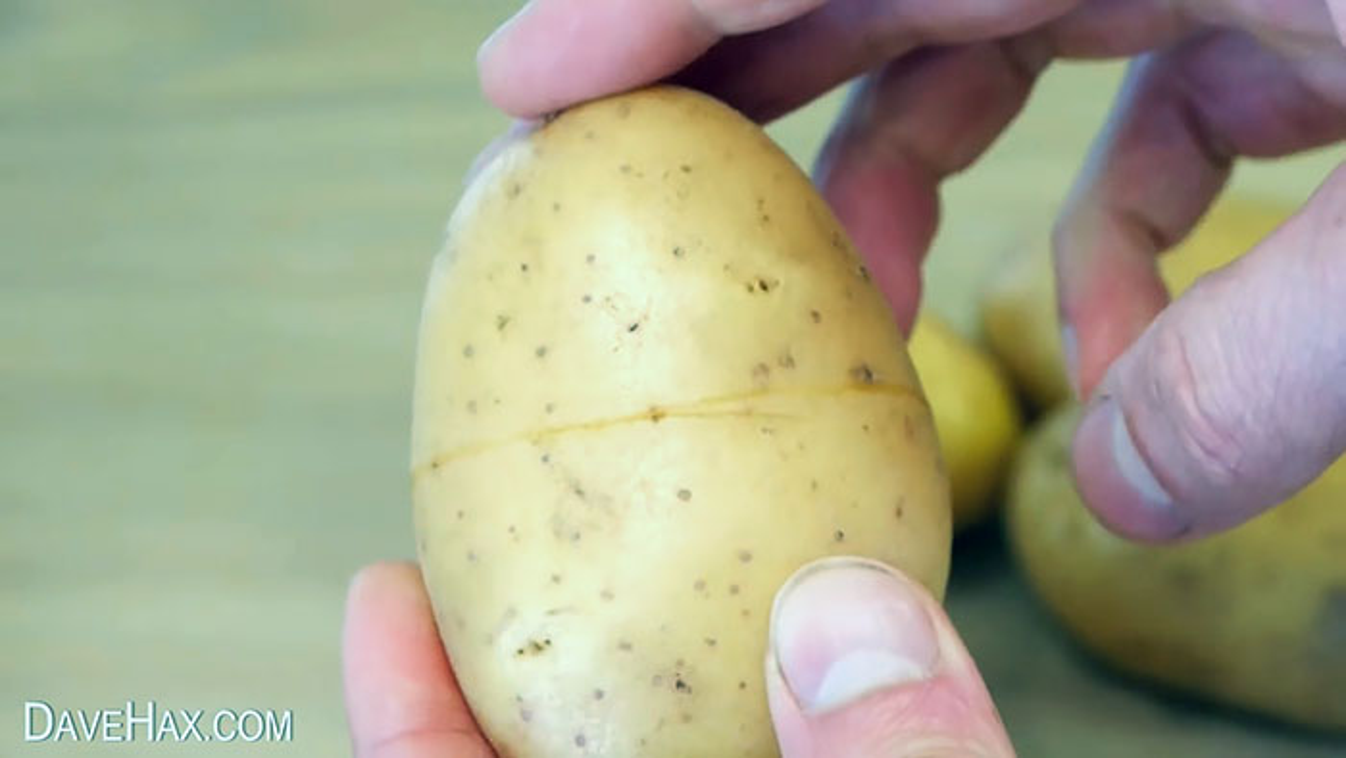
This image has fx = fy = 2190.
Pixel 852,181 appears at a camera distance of 367 mm.
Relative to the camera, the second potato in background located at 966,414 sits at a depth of 386 mm.
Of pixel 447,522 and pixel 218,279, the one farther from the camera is pixel 218,279.
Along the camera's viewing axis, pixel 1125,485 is 310 mm out.
